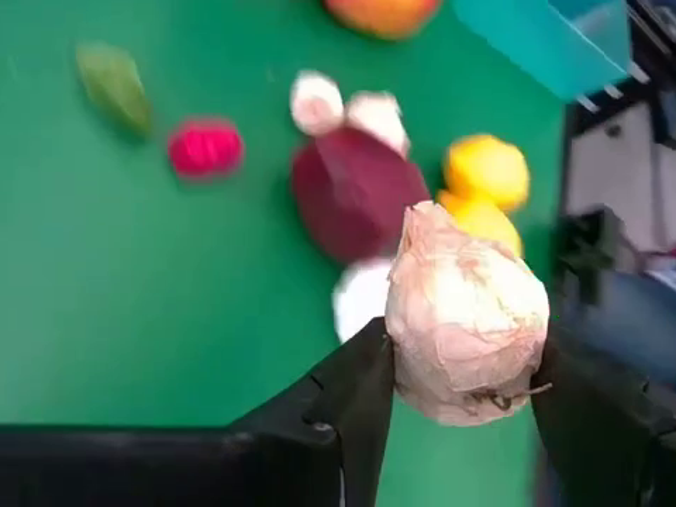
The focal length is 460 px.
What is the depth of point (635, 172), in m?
2.395
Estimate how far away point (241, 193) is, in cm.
24.4
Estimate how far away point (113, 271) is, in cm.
20.0
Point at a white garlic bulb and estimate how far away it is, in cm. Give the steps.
Position in the image: (318, 107)
Edges: (290, 103), (342, 103)
Apparent size = 342 - 290 = 52 px
True size ≈ 3.1 cm
Distance from the camera = focal length * true size / apparent size = 460 * 3.1 / 52 = 27.4 cm
